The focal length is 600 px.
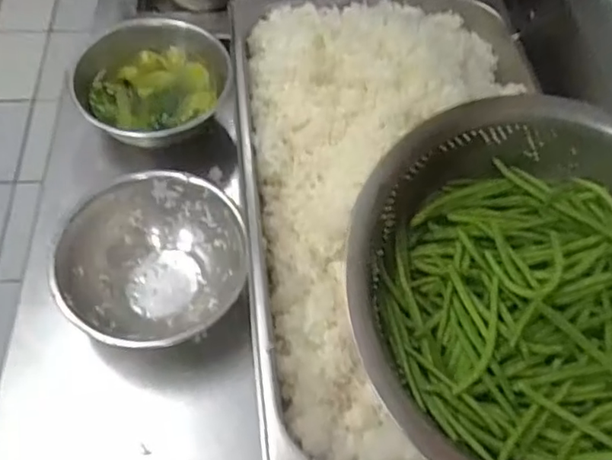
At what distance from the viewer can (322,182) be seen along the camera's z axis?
0.583m

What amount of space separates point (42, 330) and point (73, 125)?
9.99 inches

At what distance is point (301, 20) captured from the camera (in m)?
0.640

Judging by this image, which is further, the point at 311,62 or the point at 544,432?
the point at 311,62

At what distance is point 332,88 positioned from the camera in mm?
611

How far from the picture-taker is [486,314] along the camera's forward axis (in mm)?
438

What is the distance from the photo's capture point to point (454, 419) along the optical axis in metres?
0.415

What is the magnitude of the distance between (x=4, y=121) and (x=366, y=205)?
172.0cm

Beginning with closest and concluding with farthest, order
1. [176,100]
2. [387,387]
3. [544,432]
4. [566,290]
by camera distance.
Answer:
1. [387,387]
2. [544,432]
3. [566,290]
4. [176,100]

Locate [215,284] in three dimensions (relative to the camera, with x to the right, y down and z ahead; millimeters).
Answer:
(-89, 54, 588)

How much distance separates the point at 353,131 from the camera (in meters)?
0.593

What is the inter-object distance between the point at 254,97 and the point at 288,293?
22.5cm

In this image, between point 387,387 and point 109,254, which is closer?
point 387,387

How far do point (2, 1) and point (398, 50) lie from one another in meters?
1.993

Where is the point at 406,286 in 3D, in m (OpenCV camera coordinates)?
(0.078, 0.044, 0.460)

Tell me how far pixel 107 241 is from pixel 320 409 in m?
0.267

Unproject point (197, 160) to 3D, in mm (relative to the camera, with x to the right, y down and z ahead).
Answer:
(-128, -82, 705)

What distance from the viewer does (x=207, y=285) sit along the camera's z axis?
1.942 feet

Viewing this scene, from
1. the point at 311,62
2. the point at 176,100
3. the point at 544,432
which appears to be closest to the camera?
the point at 544,432

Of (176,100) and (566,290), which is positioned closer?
(566,290)

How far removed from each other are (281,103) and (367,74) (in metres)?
0.095

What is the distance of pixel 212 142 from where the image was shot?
70.5 centimetres

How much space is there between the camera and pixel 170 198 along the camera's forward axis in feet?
1.972
